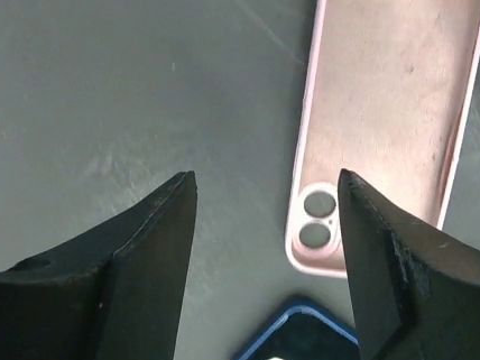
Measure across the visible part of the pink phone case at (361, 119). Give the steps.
Real span: about 7.9 cm
Edges: (303, 111), (463, 134)
Span in the image = sqrt((463 - 303)^2 + (134 - 111)^2) = 162 px
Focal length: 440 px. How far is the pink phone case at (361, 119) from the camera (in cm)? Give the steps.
Distance from the camera = focal length * real span / span in the image = 440 * 7.9 / 162 = 21.5 cm
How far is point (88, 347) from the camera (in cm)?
6.3
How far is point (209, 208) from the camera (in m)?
0.229
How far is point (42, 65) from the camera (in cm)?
21.7
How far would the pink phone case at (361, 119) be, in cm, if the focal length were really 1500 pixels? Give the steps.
Distance from the camera = focal length * real span / span in the image = 1500 * 7.9 / 162 = 73.1 cm
